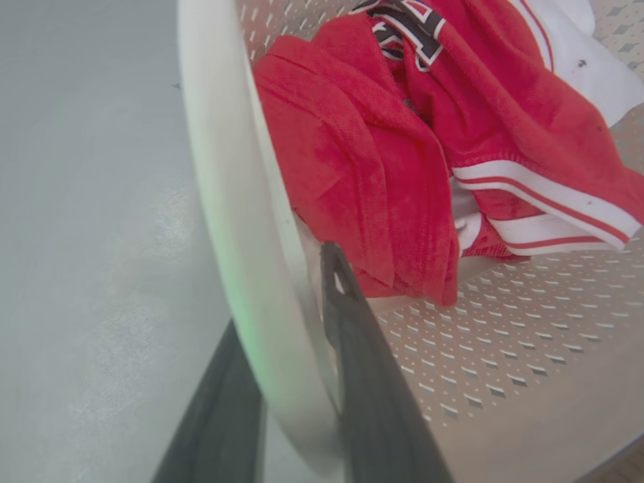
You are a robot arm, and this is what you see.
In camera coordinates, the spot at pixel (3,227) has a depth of 25.3 centimetres.
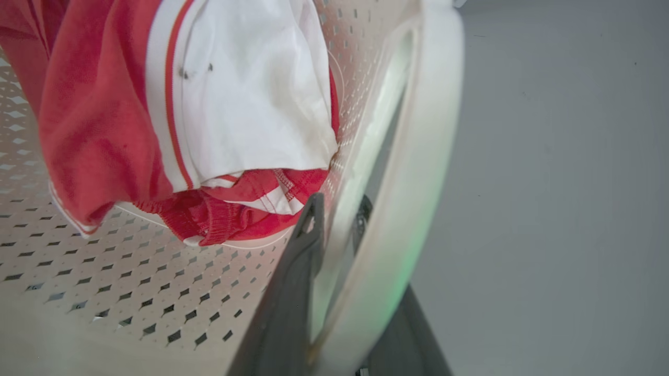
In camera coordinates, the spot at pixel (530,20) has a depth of 37.4 centimetres.
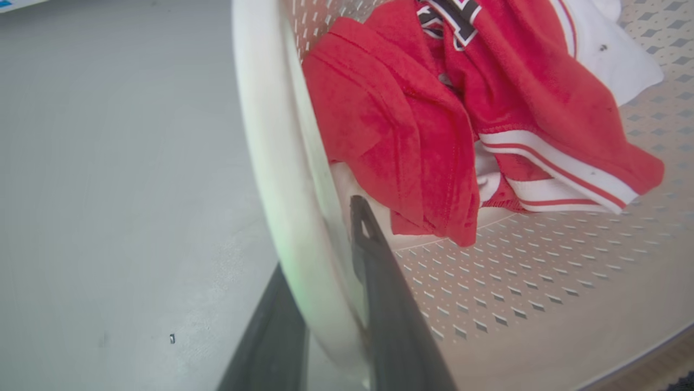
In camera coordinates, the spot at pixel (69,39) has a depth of 35.5 centimetres.
